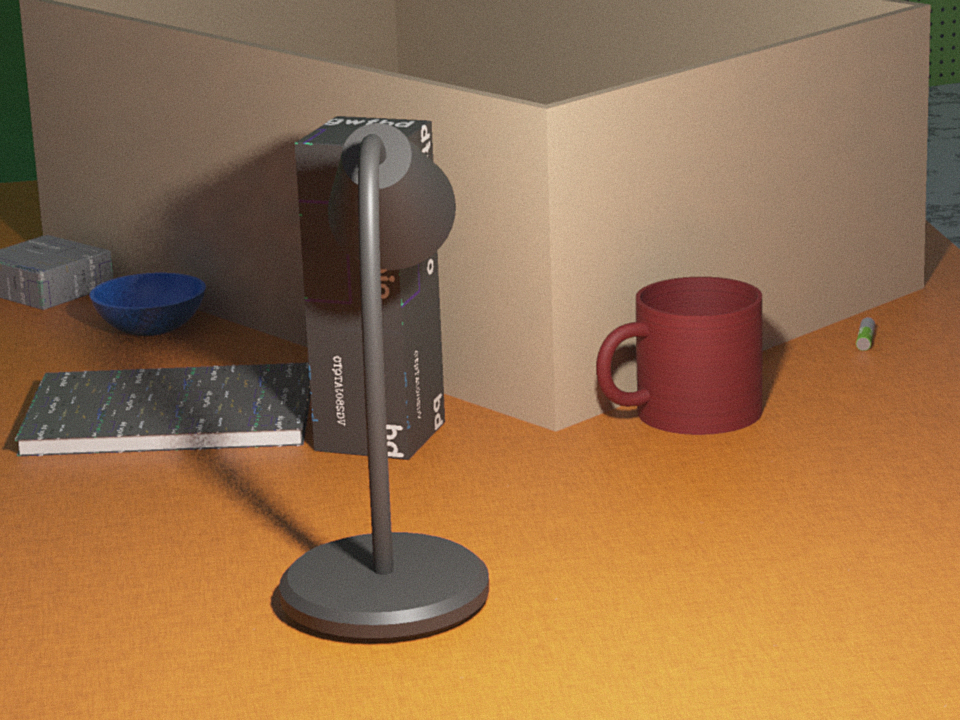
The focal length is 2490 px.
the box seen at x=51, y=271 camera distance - 1.94 metres.
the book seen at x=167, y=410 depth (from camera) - 1.68 metres.
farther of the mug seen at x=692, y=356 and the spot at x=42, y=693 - The mug seen at x=692, y=356.
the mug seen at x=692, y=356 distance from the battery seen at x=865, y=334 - 0.21 metres.
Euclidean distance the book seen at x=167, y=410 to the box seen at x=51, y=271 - 0.30 metres.
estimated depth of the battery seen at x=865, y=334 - 1.78 metres.
